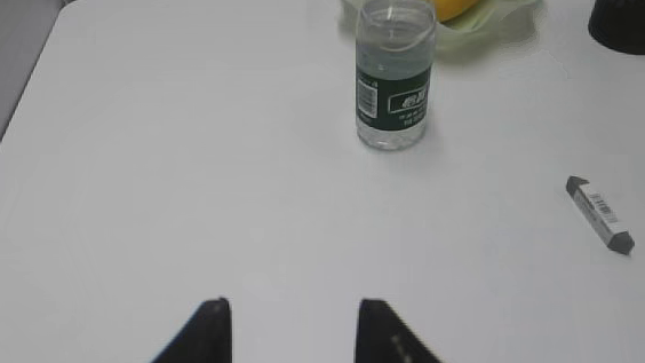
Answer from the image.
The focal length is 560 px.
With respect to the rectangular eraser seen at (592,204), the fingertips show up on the left side of the frame.
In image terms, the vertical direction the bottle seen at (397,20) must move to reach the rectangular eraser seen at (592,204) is down.
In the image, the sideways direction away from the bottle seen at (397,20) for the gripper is left.
